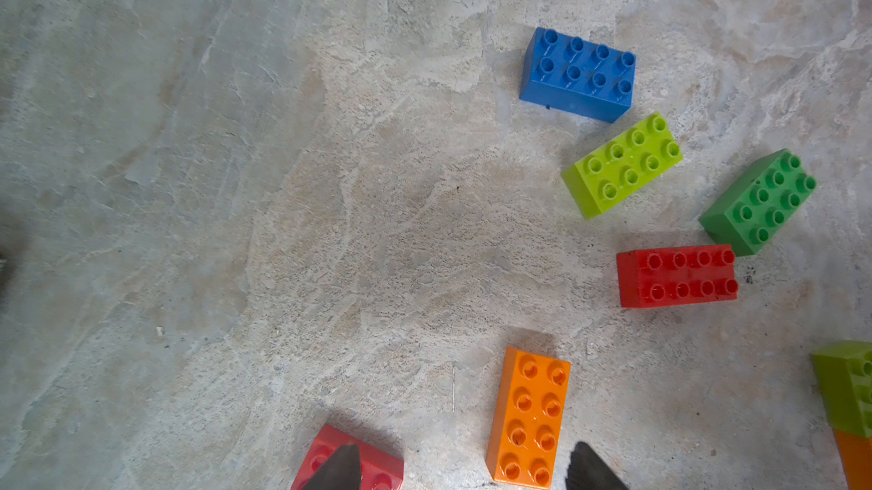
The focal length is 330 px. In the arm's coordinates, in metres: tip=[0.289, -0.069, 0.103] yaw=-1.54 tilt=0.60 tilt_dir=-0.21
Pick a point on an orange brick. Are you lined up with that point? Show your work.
Orange brick: pixel (531, 418)
Spot straight below the gripper: (438, 381)
Error right in the image ≈ 0.046 m
Error up in the image ≈ -0.015 m
Image right, in the arm's axes = (cos(yaw), sin(yaw)) = (cos(-1.54), sin(-1.54)) = (0.031, -1.000)
Image up, in the arm's axes = (-sin(yaw), cos(yaw)) = (1.000, 0.031)
Move = error right × image right + error up × image up = 0.046 × (0.031, -1.000) + (-0.015) × (1.000, 0.031) = (-0.014, -0.046) m
Goal = tip + move = (0.289, -0.069) + (-0.014, -0.046) = (0.275, -0.115) m
Length of the move = √((-0.014)² + (-0.046)²) = 0.048 m
Lined up (within 0.02 m)? 0.048 ≥ 0.02, so no
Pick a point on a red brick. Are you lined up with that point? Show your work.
Red brick: pixel (381, 473)
Spot straight below the gripper: (438, 381)
Error right in the image ≈ -0.028 m
Error up in the image ≈ -0.036 m
Image right, in the arm's axes = (cos(yaw), sin(yaw)) = (cos(-1.54), sin(-1.54)) = (0.031, -1.000)
Image up, in the arm's axes = (-sin(yaw), cos(yaw)) = (1.000, 0.031)
Move = error right × image right + error up × image up = -0.028 × (0.031, -1.000) + (-0.036) × (1.000, 0.031) = (-0.037, 0.027) m
Goal = tip + move = (0.289, -0.069) + (-0.037, 0.027) = (0.252, -0.042) m
Length of the move = √((-0.037)² + 0.027²) = 0.046 m
Lined up (within 0.02 m)? 0.046 ≥ 0.02, so no
